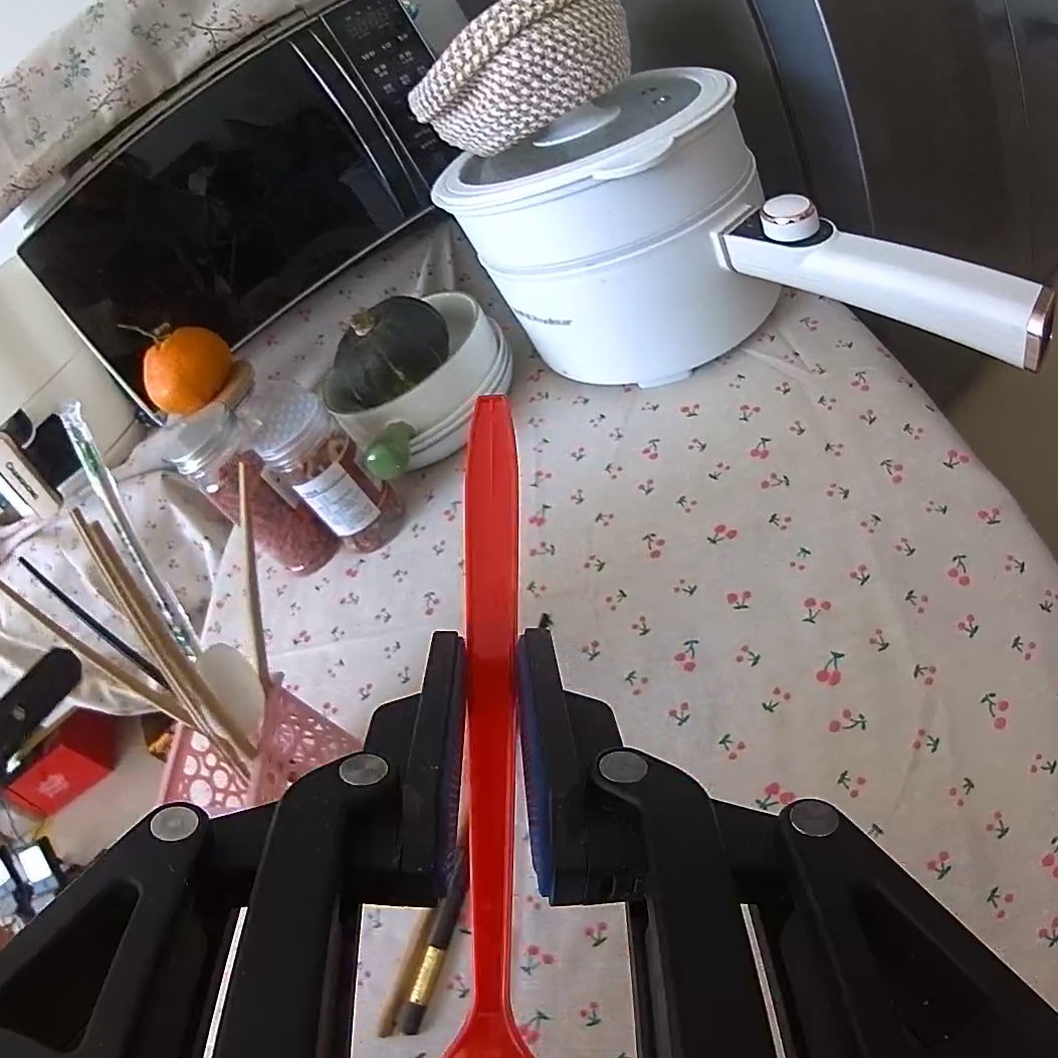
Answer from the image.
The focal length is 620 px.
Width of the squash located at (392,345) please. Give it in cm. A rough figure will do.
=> 11 cm
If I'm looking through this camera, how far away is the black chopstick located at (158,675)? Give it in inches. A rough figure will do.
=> 11 in
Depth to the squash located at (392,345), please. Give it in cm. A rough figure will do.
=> 46 cm
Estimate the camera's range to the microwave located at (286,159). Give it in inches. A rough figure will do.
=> 20 in
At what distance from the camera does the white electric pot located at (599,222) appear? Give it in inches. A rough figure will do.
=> 13 in
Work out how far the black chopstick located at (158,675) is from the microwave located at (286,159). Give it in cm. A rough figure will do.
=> 47 cm
